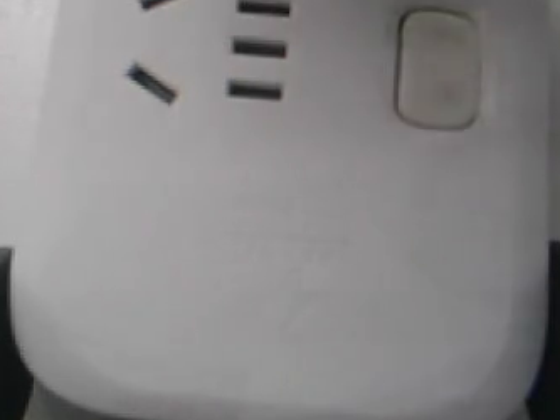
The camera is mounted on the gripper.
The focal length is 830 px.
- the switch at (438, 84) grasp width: 0.4 inches
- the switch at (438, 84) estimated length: 0.6 inches
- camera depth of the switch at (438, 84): 4.3 inches
